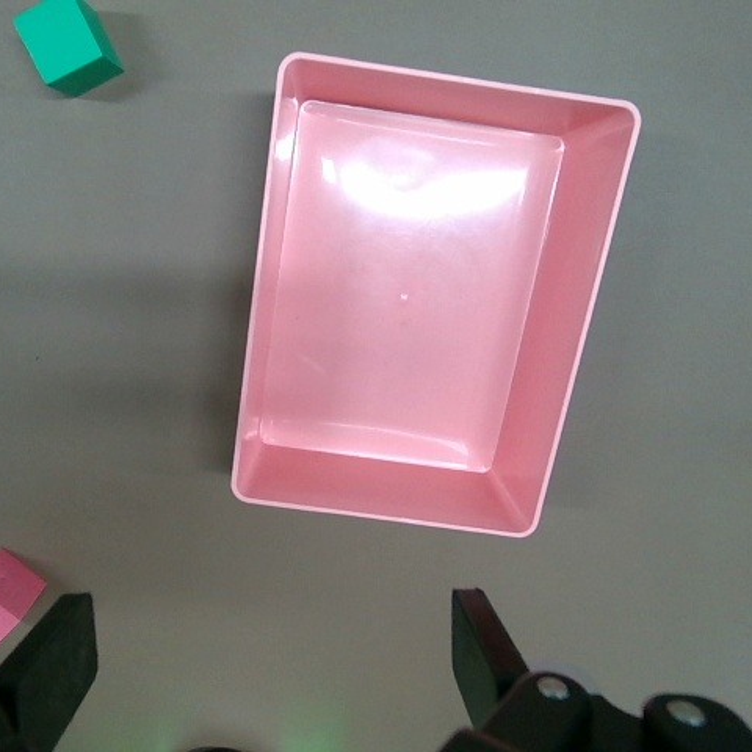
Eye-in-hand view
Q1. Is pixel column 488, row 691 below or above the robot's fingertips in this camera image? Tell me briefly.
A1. Pixel column 488, row 691 appears below the robot's fingertips in the camera image.

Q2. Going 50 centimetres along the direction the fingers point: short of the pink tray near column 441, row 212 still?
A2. No

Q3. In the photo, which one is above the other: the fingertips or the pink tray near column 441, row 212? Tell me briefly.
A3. The pink tray near column 441, row 212 appears above the fingertips in the photo.

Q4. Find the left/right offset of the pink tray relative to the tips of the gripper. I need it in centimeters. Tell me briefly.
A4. Maybe 12.0 centimetres right.

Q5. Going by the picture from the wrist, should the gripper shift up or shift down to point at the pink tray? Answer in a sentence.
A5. That's a move up.

